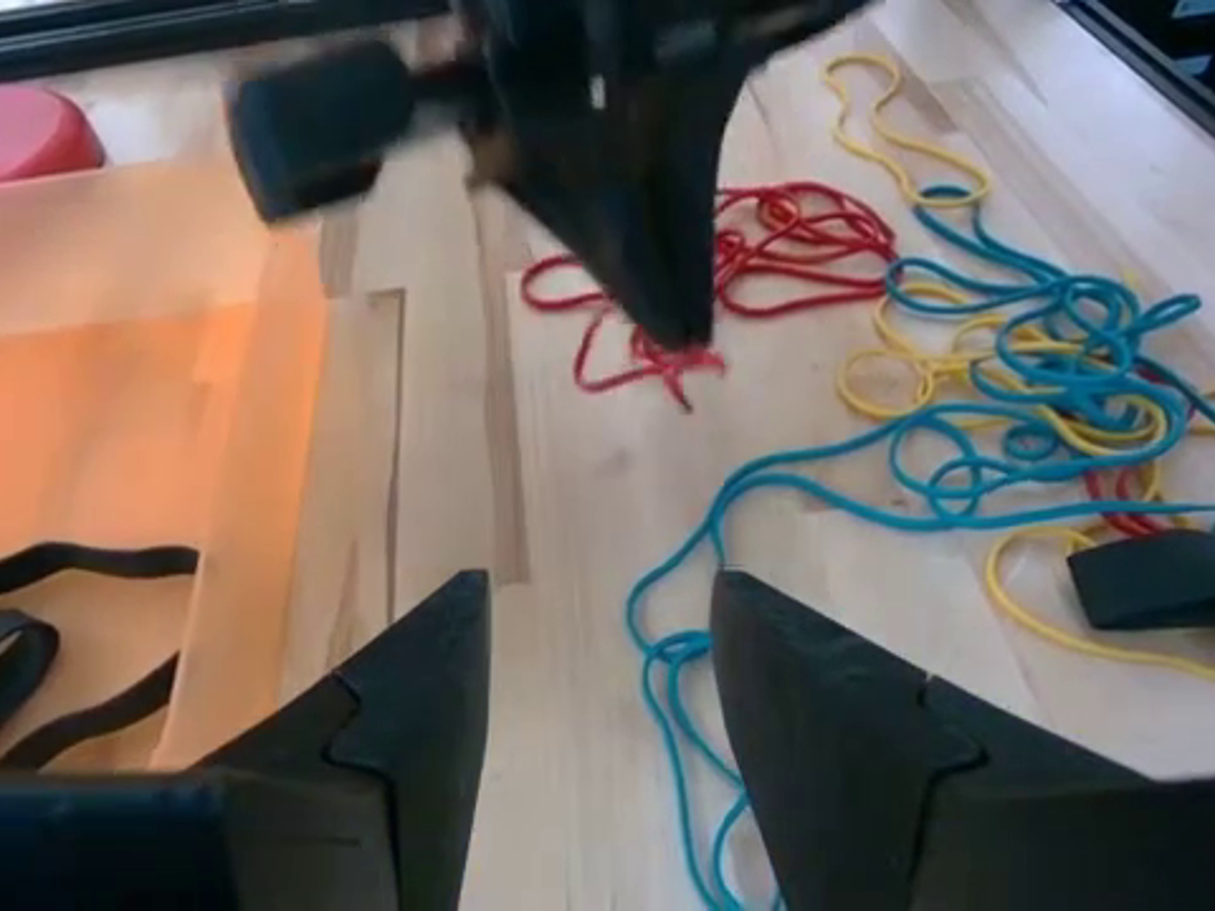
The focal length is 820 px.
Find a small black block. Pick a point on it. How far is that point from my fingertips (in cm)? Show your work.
Where the fingertips would meet: at (604, 606), depth: about 11.0 cm
Small black block: at (1170, 580), depth: about 20.9 cm
Forward = object depth - fingertip depth = 20.9 - 11.0 = 9.9 cm
Right of the fingertips: about 15.6 cm
Down from the fingertips: about 1.1 cm
Total distance = sqrt(forward^2 + right^2 + down^2) = sqrt(9.9^2 + 15.6^2 + 1.1^2) = 18.5 cm
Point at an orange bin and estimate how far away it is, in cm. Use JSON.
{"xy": [18, 378], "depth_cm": 34.3}
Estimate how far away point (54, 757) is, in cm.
22.7
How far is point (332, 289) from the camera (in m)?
0.36
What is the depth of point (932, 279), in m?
0.32
